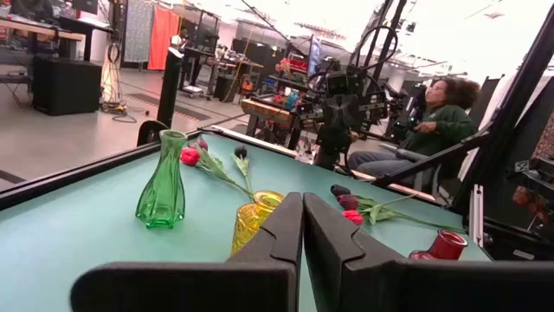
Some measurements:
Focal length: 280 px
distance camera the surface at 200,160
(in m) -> 0.615
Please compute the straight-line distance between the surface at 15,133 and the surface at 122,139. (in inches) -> 32.4
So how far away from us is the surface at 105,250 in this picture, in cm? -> 32.1
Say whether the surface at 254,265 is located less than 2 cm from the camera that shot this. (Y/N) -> N
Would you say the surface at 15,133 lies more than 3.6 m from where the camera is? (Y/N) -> N
